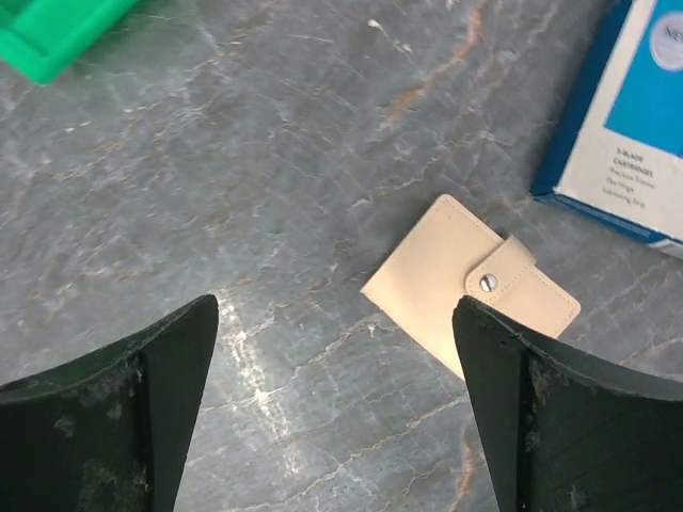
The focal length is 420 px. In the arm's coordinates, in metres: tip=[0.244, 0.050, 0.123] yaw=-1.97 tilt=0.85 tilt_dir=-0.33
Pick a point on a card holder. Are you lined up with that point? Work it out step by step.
Card holder: pixel (449, 258)
Going straight down, the gripper lands at: (348, 279)
Error right in the picture ≈ 0.059 m
Error up in the picture ≈ 0.013 m
Picture right, in the arm's axes = (cos(yaw), sin(yaw)) = (cos(-1.97), sin(-1.97)) = (-0.389, -0.921)
Picture up, in the arm's axes = (-sin(yaw), cos(yaw)) = (0.921, -0.389)
Move = error right × picture right + error up × picture up = 0.059 × (-0.389, -0.921) + 0.013 × (0.921, -0.389) = (-0.011, -0.059) m
New position = tip + move = (0.244, 0.050) + (-0.011, -0.059) = (0.233, -0.009) m
Length of the move = √((-0.011)² + (-0.059)²) = 0.060 m
Lined up (within 0.02 m)? 0.060 ≥ 0.02, so no
